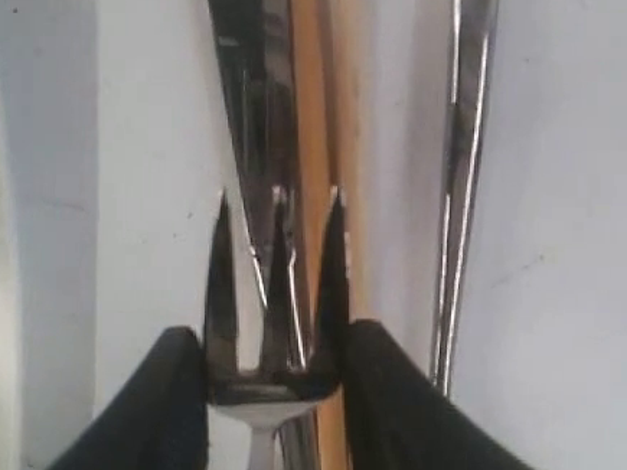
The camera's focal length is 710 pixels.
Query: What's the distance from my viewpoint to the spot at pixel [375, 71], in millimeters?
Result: Around 162 millimeters
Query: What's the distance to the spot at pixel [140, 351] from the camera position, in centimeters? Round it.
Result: Around 17 centimeters
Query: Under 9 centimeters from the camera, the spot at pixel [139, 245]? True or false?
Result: False
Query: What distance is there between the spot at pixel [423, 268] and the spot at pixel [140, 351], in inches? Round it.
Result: Around 3 inches
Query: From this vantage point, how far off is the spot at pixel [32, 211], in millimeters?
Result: Around 163 millimeters
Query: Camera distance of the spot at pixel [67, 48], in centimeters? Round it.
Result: Around 15 centimeters
